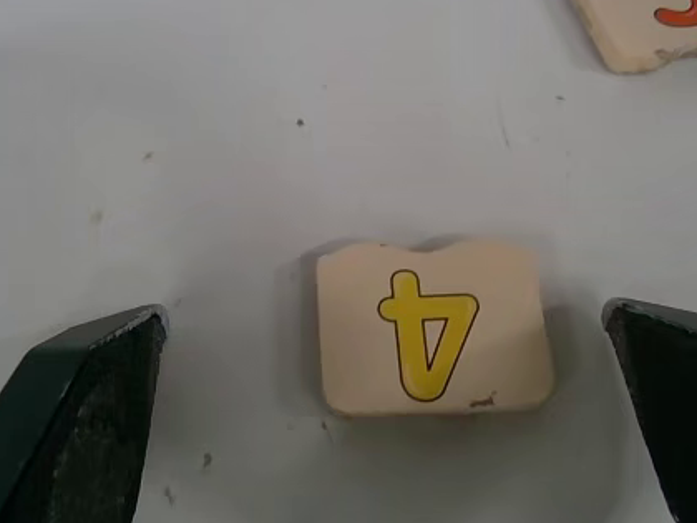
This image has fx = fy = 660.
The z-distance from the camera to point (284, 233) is 11.3cm.
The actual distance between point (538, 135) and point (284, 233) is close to 5.1cm.
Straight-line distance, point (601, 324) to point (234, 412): 6.1cm.
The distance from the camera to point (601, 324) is 10.8cm.
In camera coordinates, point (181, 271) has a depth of 11.0cm.
